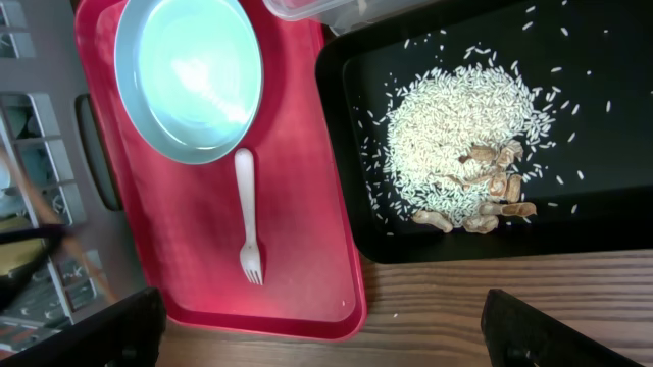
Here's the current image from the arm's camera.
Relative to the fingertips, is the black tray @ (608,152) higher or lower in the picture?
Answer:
higher
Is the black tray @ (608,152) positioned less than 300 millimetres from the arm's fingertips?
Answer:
yes
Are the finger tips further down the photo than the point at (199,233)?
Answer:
yes
